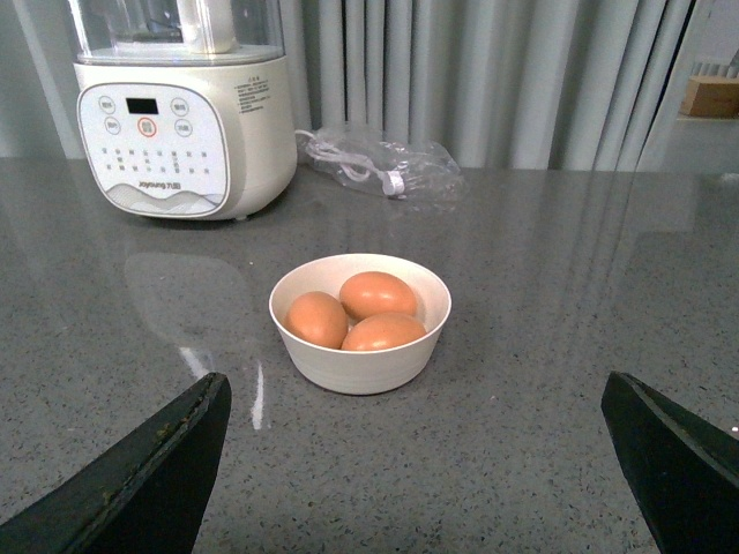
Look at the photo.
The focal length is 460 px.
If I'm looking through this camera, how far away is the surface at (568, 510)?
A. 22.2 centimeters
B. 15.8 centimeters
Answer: A
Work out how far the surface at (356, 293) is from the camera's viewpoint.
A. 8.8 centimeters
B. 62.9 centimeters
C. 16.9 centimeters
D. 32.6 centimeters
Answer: D
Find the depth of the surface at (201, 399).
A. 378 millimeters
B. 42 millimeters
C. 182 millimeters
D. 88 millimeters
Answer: D
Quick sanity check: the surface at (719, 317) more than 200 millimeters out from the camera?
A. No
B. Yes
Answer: B
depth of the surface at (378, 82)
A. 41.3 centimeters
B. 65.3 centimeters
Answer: B
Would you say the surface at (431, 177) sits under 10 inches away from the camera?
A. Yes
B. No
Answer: B
